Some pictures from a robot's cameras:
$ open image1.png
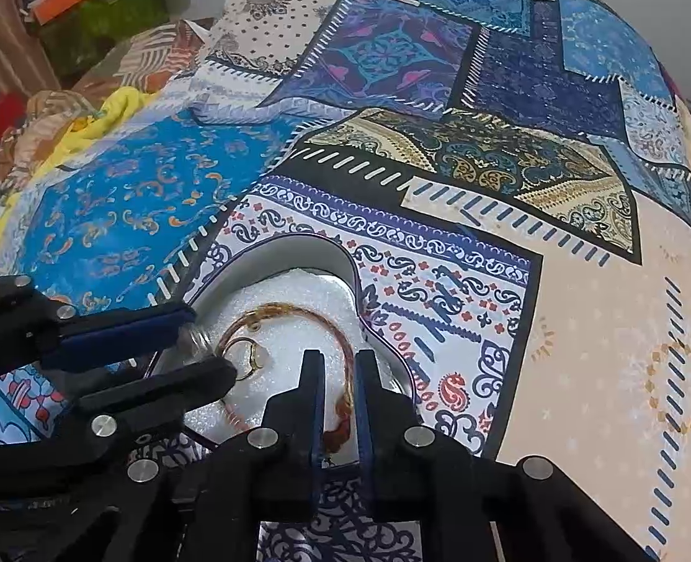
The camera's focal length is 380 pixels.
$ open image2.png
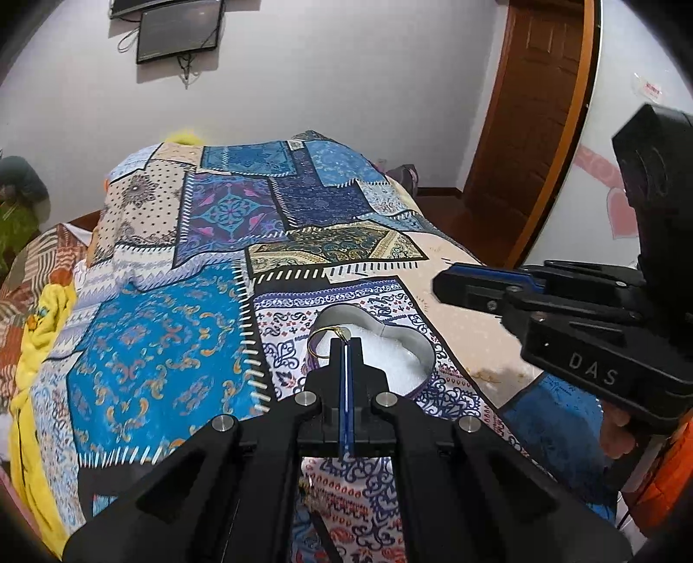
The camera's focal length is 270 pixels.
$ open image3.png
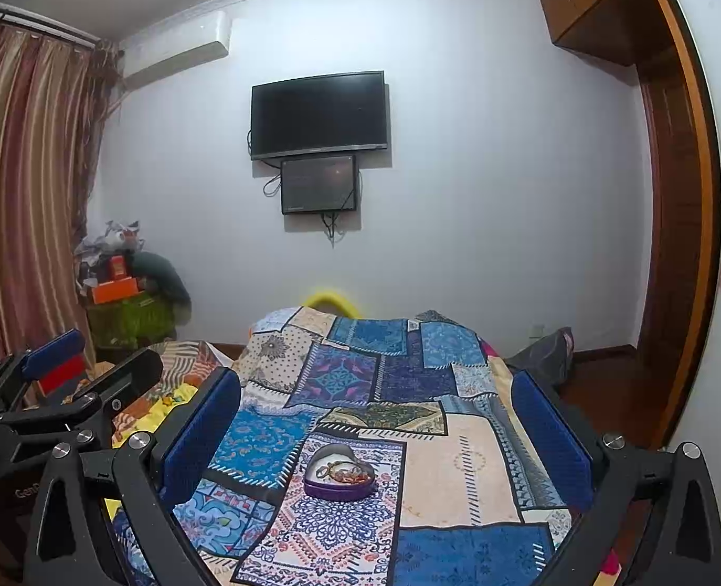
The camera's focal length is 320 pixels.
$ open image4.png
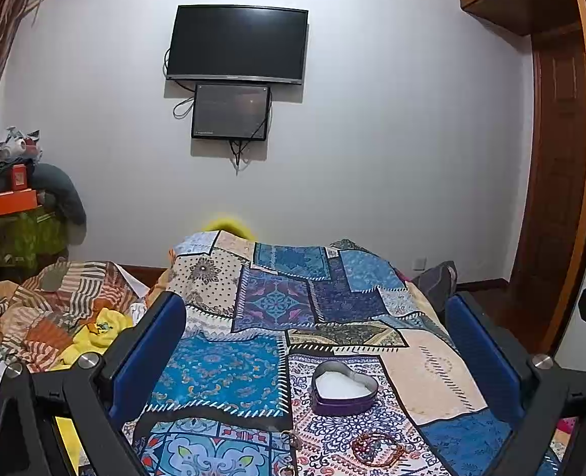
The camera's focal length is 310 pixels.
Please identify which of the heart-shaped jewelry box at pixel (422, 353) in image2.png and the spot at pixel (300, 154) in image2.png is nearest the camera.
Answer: the heart-shaped jewelry box at pixel (422, 353) in image2.png
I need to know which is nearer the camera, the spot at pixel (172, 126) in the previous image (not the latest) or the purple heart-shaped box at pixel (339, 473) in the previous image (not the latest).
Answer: the purple heart-shaped box at pixel (339, 473) in the previous image (not the latest)
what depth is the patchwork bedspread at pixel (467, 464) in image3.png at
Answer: ~45.0cm
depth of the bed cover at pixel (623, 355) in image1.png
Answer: ~16.0cm
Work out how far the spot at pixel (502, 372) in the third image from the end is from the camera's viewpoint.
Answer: ~22.5cm
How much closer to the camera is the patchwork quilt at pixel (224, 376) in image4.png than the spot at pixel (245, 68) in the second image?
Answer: 45.9cm
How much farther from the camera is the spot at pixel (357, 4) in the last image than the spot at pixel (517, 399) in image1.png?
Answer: 126.6cm
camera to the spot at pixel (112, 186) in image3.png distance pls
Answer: ~174.0cm
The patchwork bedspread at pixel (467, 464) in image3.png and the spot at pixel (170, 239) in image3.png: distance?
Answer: ~201.4cm
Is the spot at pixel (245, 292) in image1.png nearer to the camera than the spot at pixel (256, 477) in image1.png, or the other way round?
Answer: the spot at pixel (256, 477) in image1.png
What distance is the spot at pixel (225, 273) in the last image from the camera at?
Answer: ~86.3cm
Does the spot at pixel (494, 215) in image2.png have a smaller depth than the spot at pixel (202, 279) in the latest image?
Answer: no
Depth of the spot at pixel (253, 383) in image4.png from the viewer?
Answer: ~46.3cm
